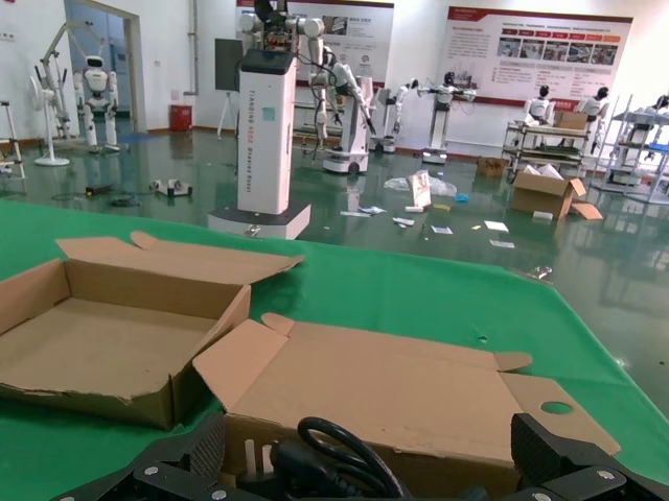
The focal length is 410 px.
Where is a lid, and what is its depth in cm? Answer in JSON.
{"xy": [220, 265], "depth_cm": 57.9}
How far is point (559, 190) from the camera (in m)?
4.317
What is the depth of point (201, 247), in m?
0.690
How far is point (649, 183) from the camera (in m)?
5.589
